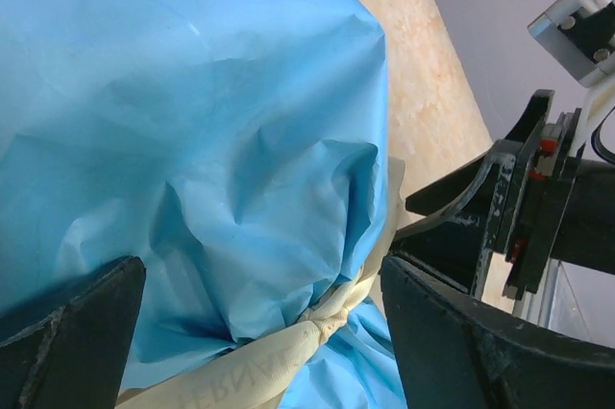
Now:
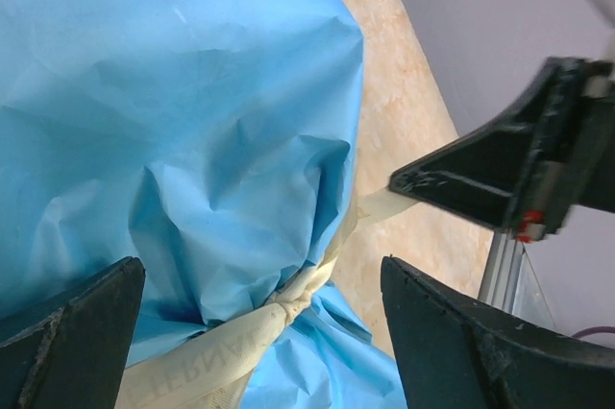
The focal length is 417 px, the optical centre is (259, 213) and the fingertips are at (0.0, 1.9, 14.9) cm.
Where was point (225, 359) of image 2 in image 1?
[255, 379]
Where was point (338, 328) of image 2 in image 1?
[377, 349]
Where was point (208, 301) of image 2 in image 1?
[236, 319]
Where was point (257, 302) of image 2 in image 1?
[289, 320]
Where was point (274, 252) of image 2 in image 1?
[305, 265]
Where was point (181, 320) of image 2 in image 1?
[208, 336]
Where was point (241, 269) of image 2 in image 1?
[271, 284]
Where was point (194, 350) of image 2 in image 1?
[222, 369]
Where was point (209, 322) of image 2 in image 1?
[238, 339]
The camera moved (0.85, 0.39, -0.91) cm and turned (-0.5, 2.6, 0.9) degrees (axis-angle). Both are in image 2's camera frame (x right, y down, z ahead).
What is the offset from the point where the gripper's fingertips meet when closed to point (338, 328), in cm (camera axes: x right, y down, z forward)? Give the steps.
Match in image 1: (377, 349)
Lens distortion: small
Without the rotation = (377, 349) rotated by (0.5, -2.6, -0.9) degrees = (359, 342)
Disparity in x = 359 − 338 = 21 px
Pixels from centre = 359 − 259 = 100 px
Depth = (focal length × move right − pixels from centre × move ahead) / disparity = (417 × 0.85 − 100 × (-0.91)) / 21 = (354.45 − (-91)) / 21 = 445.45 / 21 = 21.2 cm
Right of the camera = (x − centre x) × depth / focal length = (338 − 259) × 21.2 / 417 = 4.0 cm
Down from the camera = (y − centre y) × depth / focal length = (328 − 213) × 21.2 / 417 = 5.8 cm
From the fingertips = (right, down, depth) − fingertips = (4.0, 5.8, 21.2) − (0.0, 1.9, 14.9) = (4.0, 3.9, 6.3) cm
Is that point where the fingertips would close? no
